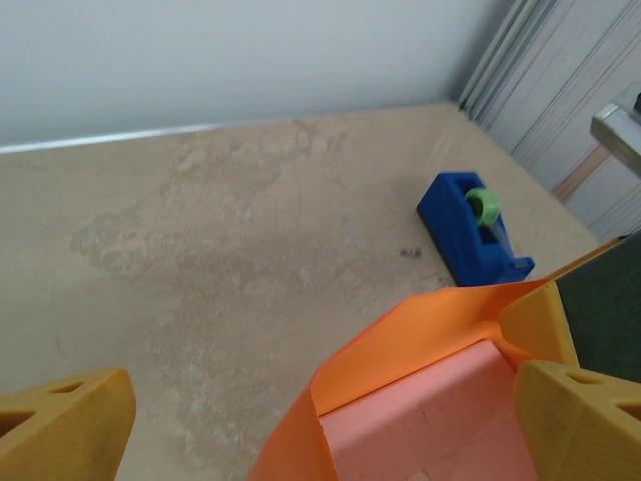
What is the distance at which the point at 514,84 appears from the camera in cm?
71.5

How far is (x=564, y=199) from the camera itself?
686 millimetres

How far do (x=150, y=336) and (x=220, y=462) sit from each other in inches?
4.64

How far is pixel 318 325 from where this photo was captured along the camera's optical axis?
0.379m

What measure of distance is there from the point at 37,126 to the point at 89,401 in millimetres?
545

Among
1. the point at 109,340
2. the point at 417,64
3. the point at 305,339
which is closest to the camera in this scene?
the point at 109,340

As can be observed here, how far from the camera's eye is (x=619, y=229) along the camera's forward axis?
624 millimetres

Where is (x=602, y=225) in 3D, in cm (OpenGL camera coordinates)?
(47.6, 2.0, -64.2)

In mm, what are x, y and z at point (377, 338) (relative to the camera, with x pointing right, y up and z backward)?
(24, -40, -155)

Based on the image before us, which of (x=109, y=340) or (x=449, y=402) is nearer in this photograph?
(x=449, y=402)

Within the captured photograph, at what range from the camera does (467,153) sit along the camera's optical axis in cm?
64.4

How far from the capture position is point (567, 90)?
64.3 centimetres

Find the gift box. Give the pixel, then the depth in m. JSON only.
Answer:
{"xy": [421, 433], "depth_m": 0.181}

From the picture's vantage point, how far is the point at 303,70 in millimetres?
620

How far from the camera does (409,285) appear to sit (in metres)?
0.438

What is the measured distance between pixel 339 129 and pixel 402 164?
0.362ft

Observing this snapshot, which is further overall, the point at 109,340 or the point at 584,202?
the point at 584,202

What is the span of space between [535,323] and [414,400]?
6.9 cm
